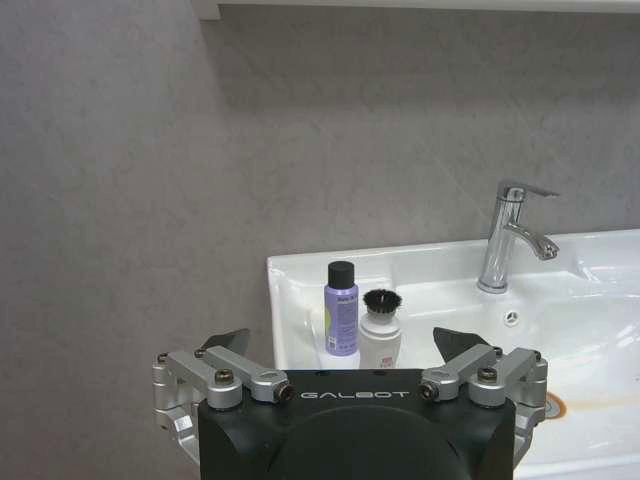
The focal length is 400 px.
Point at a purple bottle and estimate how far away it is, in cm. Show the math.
Location: (341, 292)
Endpoints: (341, 261), (341, 355)
Span in pixels = 355 - 261 = 94 px
Physical span ~ 12.7 cm
Depth = focal length * physical span / span in pixels = 400 * 12.7 / 94 = 54.0 cm
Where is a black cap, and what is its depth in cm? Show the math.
Location: (341, 270)
Endpoints: (341, 261), (341, 288)
Span in pixels = 288 - 261 = 27 px
Physical span ~ 3.5 cm
Depth = focal length * physical span / span in pixels = 400 * 3.5 / 27 = 51.9 cm
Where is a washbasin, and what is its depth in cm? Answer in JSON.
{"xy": [570, 307], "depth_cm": 67.3}
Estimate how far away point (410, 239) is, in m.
0.72
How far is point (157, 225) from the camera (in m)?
0.64
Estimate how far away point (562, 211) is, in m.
0.77
